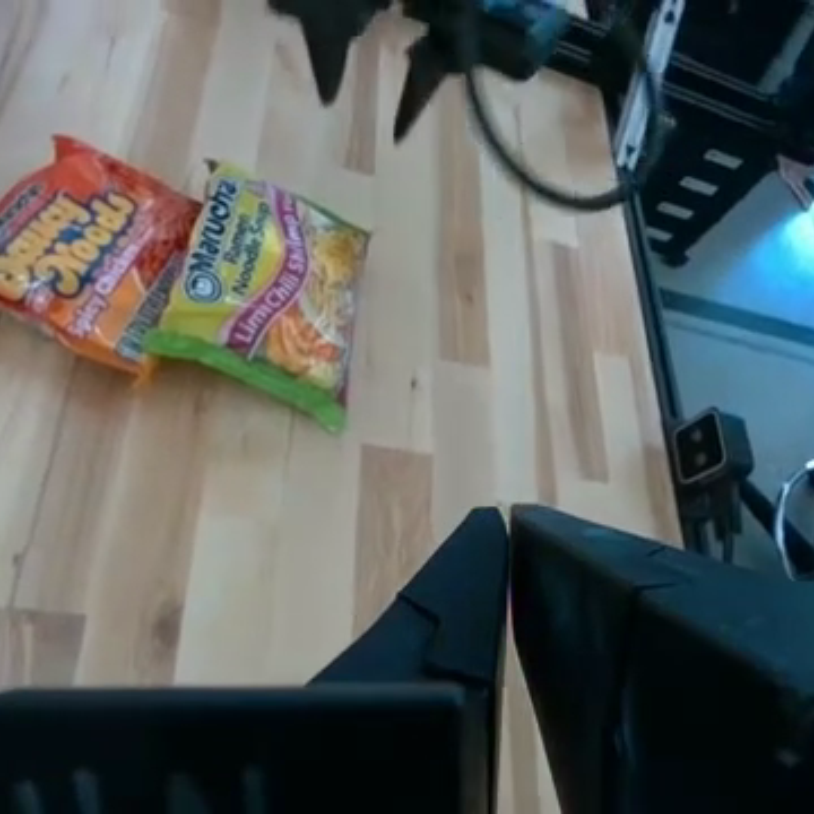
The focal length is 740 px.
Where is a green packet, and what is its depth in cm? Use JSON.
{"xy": [256, 319], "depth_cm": 40.6}
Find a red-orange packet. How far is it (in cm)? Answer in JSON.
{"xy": [71, 256], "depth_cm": 38.4}
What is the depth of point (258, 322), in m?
0.406
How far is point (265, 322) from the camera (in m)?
0.408
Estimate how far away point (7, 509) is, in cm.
35.3
